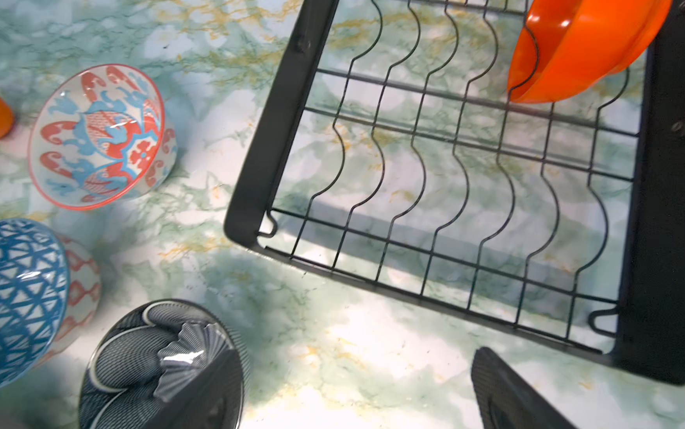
Length of the straight line joining the point at (90, 404) and the point at (243, 418)?
[A] 6.9 in
[B] 1.4 in
[C] 2.4 in
[D] 4.1 in
-> [D]
distance from the point at (618, 36) to the point at (504, 49)?
[A] 3.2 in
[B] 4.8 in
[C] 7.2 in
-> [B]
What is the distance between the point at (37, 244) and the point at (381, 211), measured point to point?
[A] 48.1 in
[B] 17.5 in
[C] 10.5 in
[D] 29.0 in
-> [C]
